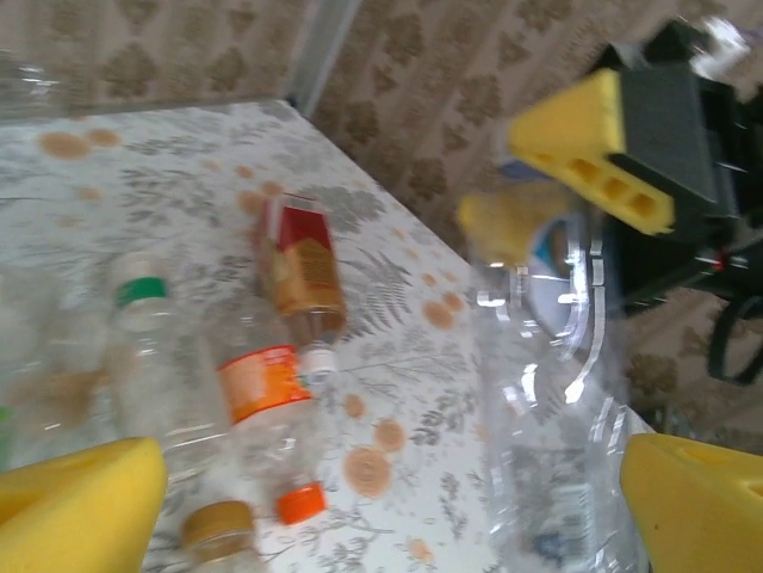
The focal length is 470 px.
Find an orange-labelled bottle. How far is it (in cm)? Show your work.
Position in the image: (256, 382)
Edge pixels: (244, 300), (301, 519)
Apparent size = √((301 − 244)² + (519 − 300)²) = 226 px
Actual size ≈ 15.9 cm
Distance from the camera = focal length × actual size ÷ apparent size = 470 × 15.9 ÷ 226 = 33.1 cm
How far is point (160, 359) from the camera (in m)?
0.328
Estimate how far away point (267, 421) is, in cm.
30.7
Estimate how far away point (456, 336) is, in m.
0.521
